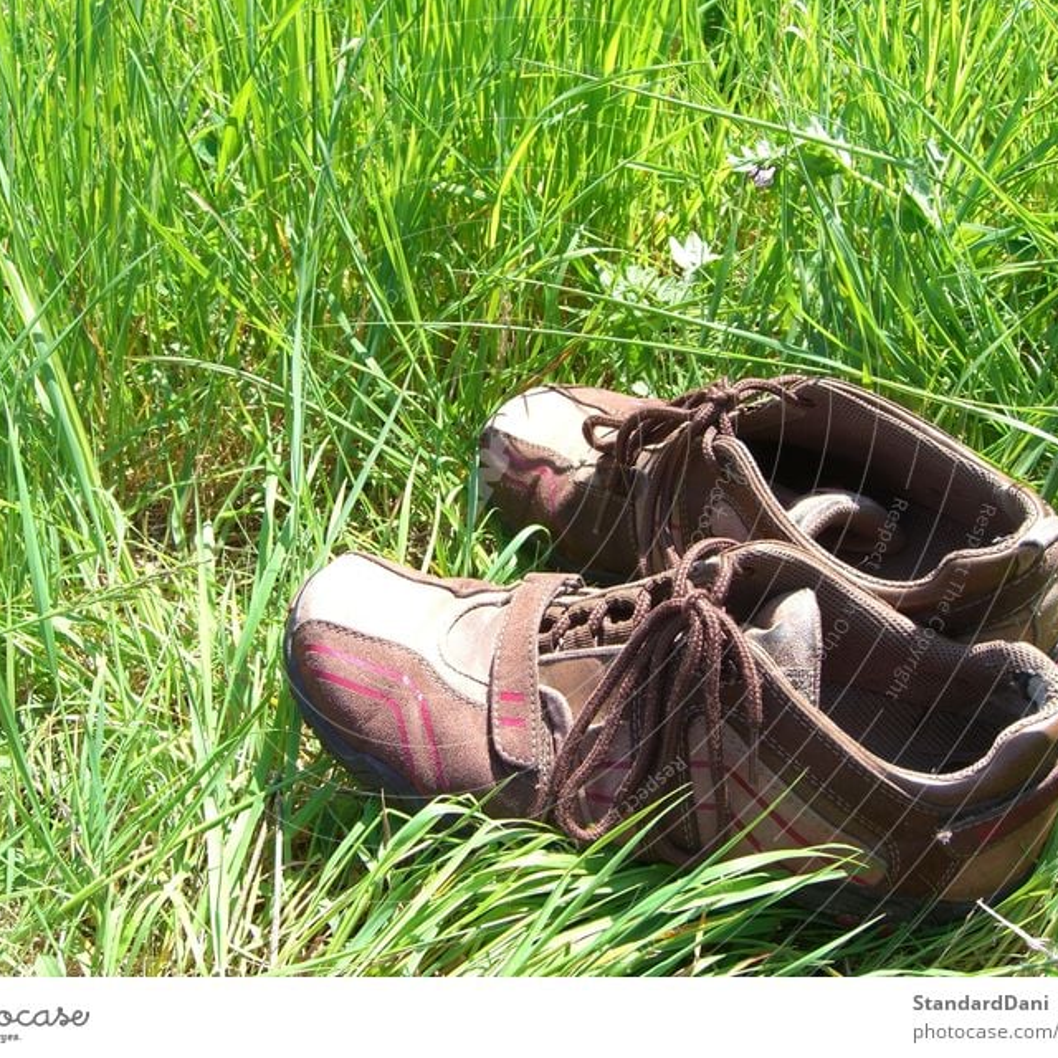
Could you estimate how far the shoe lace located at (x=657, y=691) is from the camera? 70.7 cm.
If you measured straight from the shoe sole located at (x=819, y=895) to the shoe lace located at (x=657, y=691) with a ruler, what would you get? 8.6 cm.
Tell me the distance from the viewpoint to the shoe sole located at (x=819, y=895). 70.2 cm.
